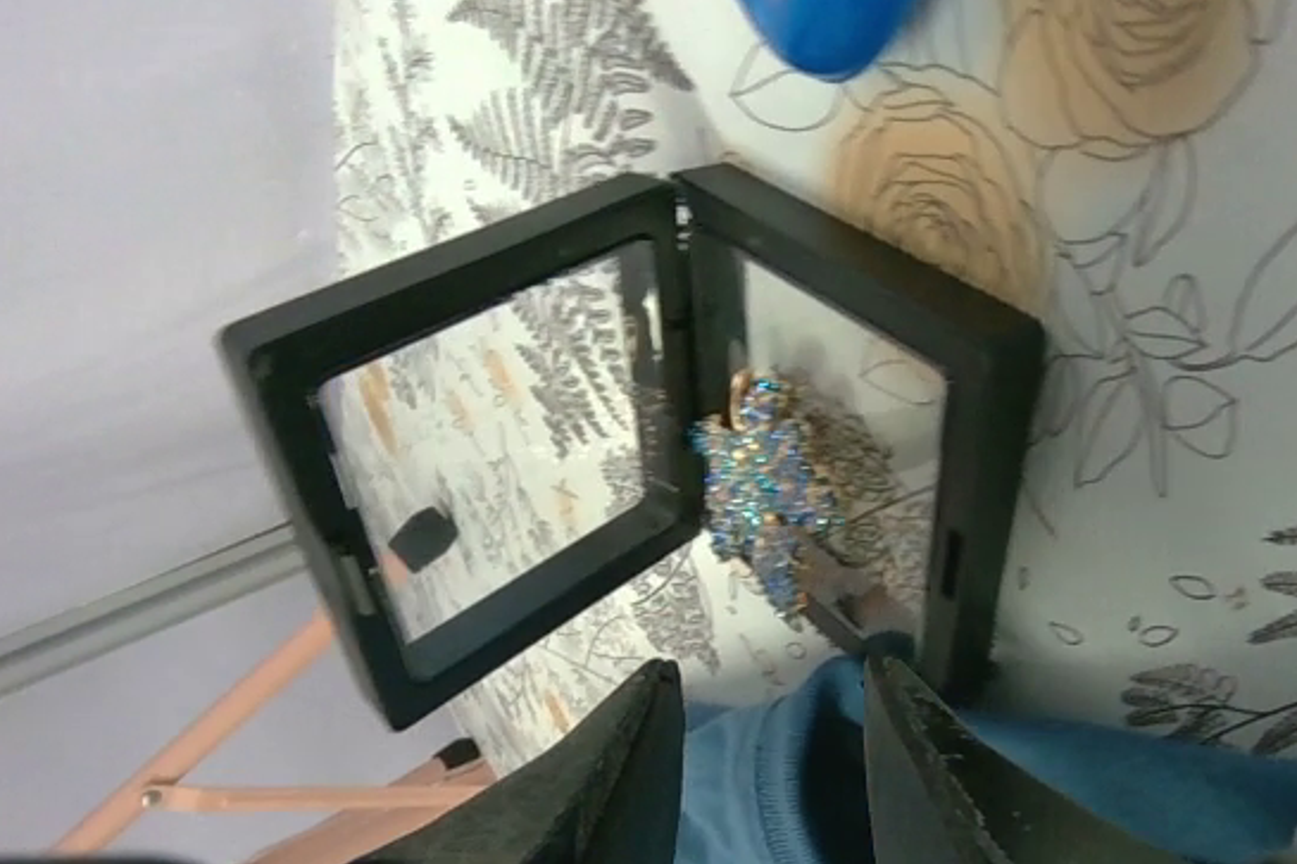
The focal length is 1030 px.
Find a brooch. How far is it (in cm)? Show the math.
Location: (772, 498)
Edge pixels: (729, 406), (806, 601)
Span in the image = √((806 - 729)² + (601 - 406)²) = 210 px
True span ≈ 3.5 cm
Depth = focal length × true span / span in the image = 1030 × 3.5 / 210 = 17.2 cm
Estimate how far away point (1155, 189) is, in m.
0.104
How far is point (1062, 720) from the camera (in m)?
0.149
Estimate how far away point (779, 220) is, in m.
0.145
